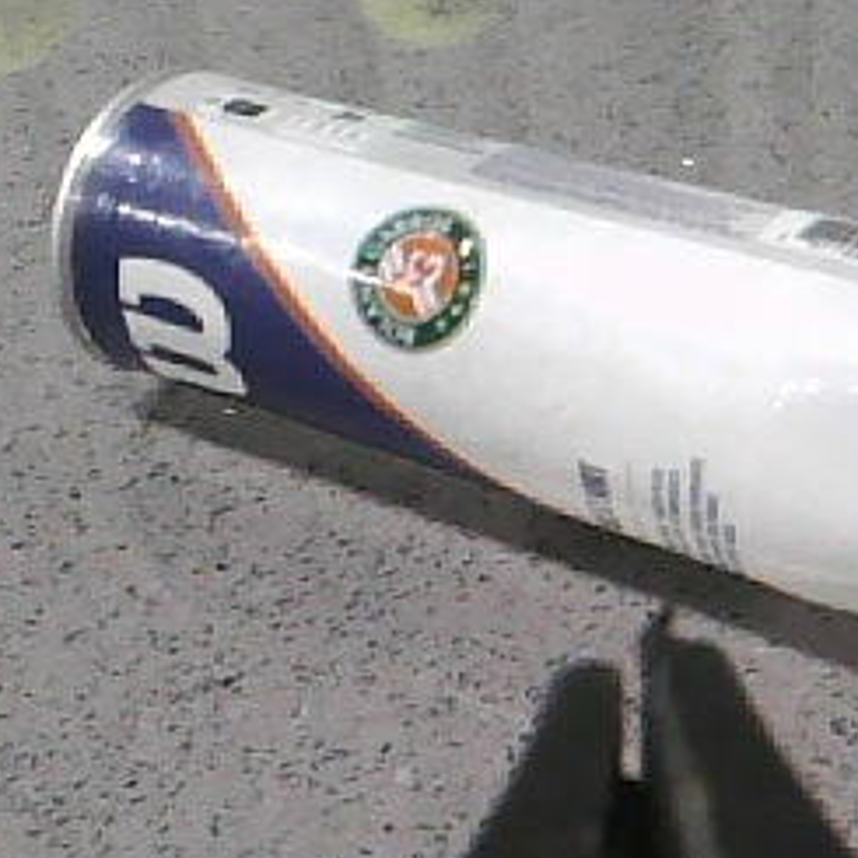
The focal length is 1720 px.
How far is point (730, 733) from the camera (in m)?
0.099
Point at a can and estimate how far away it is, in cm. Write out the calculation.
Pixel: (555, 344)
Endpoints: (503, 485), (598, 167)
Size in the image = sqrt((598 - 503)^2 + (485 - 167)^2) = 332 px
Physical size: about 6.6 cm
Distance = focal length * physical size / size in the image = 1720 * 6.6 / 332 = 34.2 cm
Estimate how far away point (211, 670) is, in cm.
34.1
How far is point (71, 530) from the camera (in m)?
0.377
